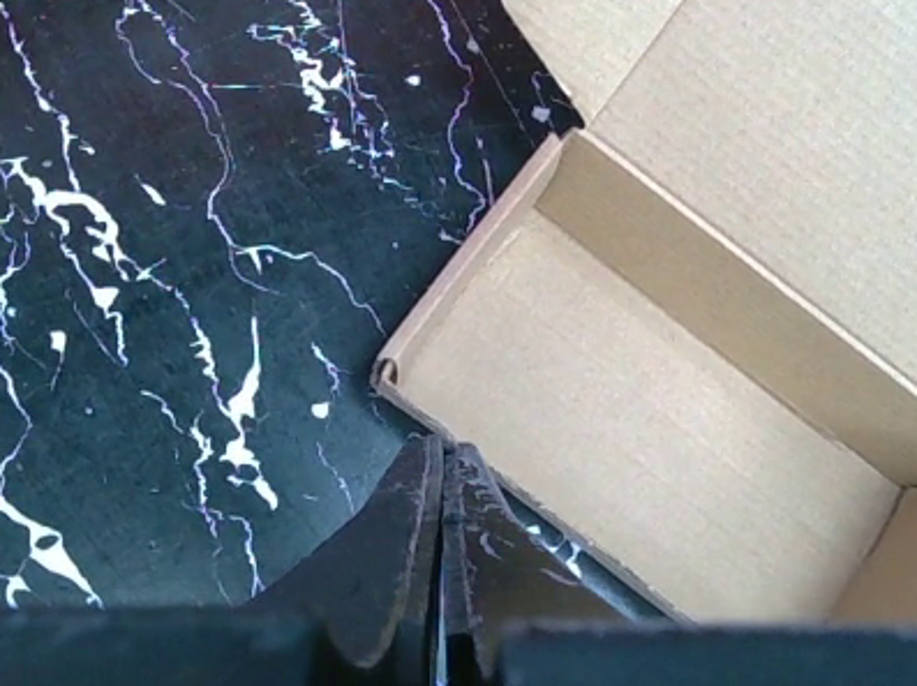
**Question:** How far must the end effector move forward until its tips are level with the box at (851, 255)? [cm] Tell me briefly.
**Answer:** 11.5 cm from the fingertips.

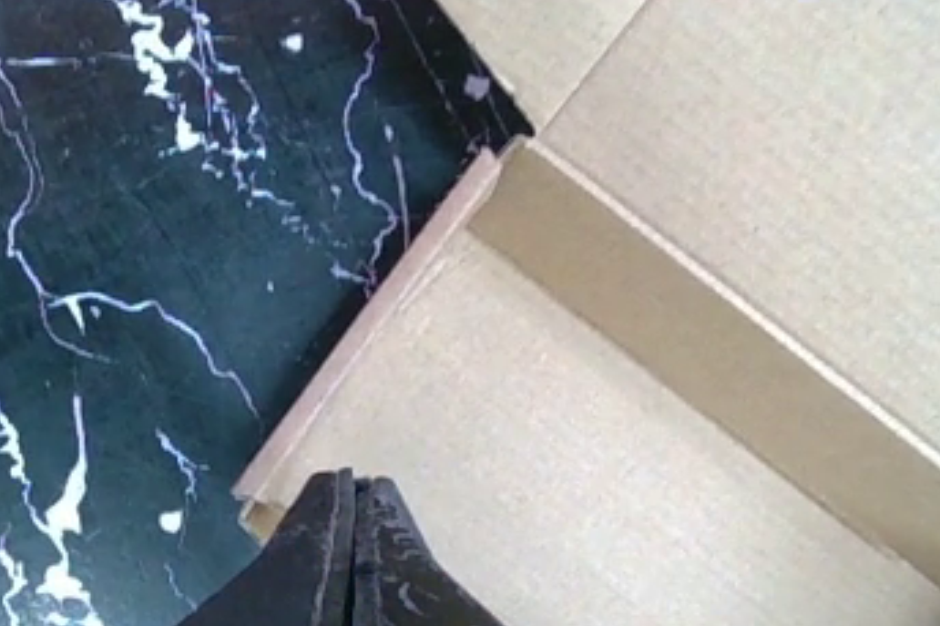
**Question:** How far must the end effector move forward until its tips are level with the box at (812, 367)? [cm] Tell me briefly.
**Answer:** 6.6 cm from the fingertips.

